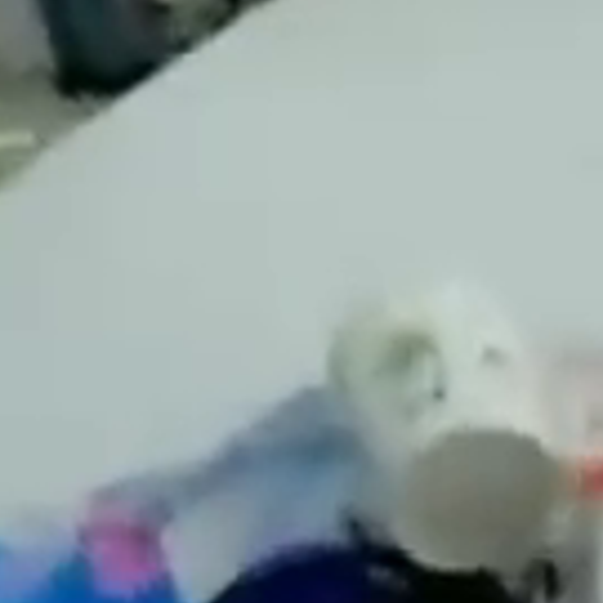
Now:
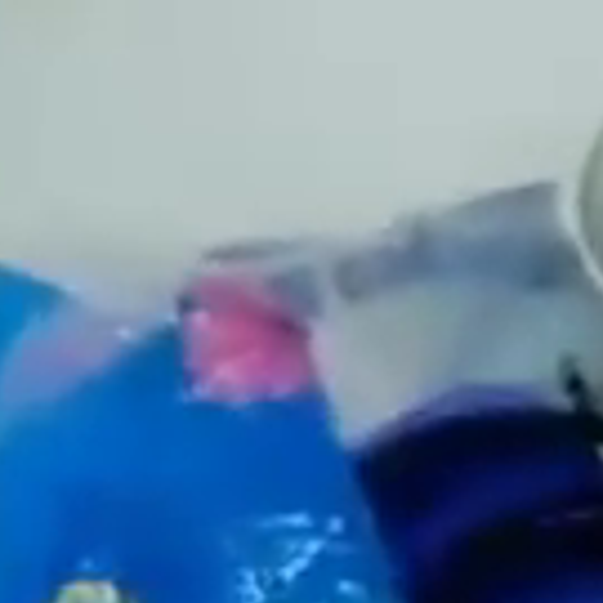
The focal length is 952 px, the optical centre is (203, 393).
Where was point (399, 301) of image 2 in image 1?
[227, 495]
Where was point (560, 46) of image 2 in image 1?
[348, 246]
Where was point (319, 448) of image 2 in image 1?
out of view
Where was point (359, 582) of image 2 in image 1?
out of view
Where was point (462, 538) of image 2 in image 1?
out of view
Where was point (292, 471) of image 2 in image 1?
out of view
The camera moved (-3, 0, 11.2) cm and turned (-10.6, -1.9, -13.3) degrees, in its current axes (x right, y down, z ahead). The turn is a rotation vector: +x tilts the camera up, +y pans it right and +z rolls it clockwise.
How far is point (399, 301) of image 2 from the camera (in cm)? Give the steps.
In image 1: (227, 495)
Lens distortion: small
With the camera's turn undone = (227, 495) rotated by (10.6, 1.9, 13.3) degrees = (255, 326)
Shift in x = 255 - 399 = -144 px
Pixels from centre = 255 - 203 = 52 px
Depth = (focal length * move right - pixels from centre * move ahead) / shift = (952 * (-3) - 52 * 11.2) / (-144) = (-2856 - 582.4) / (-144) = -3438.4 / (-144) = 23.9 cm
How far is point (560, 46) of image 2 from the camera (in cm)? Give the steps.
In image 1: (348, 246)
Lens distortion: too large to triangulate
Depth by eye ≈ 35.9 cm
